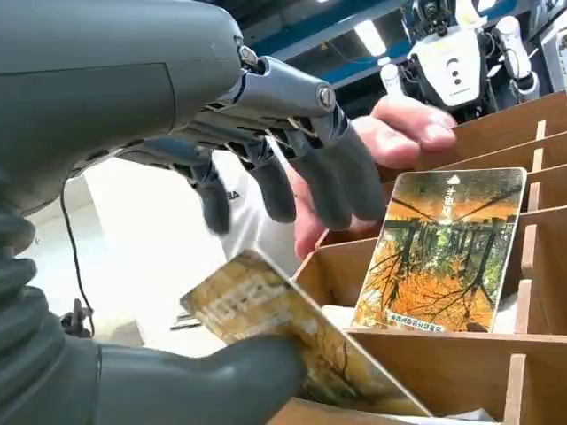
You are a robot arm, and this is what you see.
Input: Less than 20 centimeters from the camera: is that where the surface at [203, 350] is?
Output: Nope
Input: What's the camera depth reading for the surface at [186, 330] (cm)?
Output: Around 49.4 centimeters
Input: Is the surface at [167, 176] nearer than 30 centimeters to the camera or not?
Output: Nope
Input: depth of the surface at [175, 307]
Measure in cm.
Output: Around 52.9 centimeters
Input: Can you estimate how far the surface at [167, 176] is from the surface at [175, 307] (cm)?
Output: Around 20.0 centimeters
